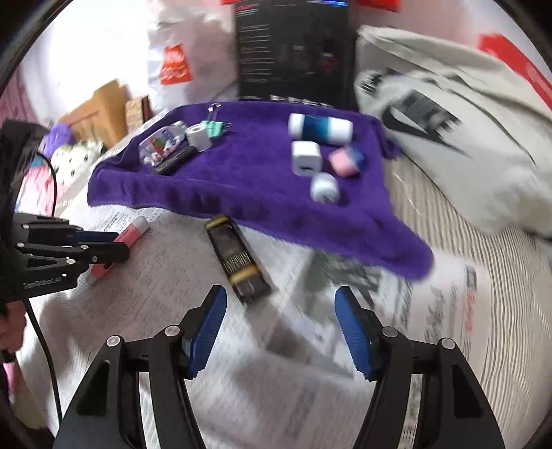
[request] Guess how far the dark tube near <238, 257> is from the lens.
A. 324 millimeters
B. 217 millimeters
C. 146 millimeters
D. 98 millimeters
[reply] C
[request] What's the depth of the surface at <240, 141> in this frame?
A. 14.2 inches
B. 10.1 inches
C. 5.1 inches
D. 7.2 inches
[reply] B
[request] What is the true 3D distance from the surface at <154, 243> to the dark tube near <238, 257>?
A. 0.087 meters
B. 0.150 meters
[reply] A
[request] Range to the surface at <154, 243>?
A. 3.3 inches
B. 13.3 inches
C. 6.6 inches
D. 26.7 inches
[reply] C
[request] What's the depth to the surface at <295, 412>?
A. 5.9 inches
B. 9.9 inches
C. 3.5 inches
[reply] C
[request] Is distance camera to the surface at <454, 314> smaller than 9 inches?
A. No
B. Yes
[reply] B
